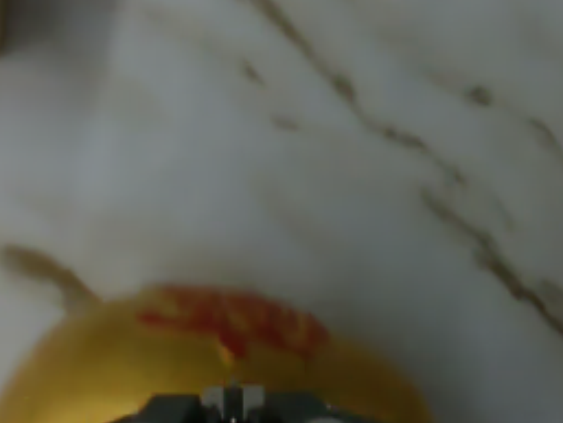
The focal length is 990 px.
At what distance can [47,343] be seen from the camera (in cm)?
32.5

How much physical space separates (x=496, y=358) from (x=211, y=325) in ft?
0.456

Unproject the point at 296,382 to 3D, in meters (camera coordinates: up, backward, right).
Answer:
(-0.051, -0.302, 0.004)

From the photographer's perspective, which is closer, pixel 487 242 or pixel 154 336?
pixel 154 336

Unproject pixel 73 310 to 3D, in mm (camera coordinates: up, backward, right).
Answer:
(-39, -396, -83)

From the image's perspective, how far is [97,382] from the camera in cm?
29.5

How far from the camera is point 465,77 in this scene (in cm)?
38.6

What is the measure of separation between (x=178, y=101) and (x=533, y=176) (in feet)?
0.466

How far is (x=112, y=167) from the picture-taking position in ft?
1.279

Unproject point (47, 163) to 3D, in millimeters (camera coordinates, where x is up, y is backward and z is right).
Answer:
(19, -390, -93)

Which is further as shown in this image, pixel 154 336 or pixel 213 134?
pixel 213 134

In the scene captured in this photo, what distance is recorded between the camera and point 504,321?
397mm

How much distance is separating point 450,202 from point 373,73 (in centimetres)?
5.9

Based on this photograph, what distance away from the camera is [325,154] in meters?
0.390

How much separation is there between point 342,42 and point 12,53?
13.1cm

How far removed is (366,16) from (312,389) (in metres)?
0.154

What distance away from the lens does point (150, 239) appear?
0.393 m

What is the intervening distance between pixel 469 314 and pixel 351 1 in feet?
0.432

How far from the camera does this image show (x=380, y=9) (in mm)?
383

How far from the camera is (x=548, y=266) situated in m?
0.395
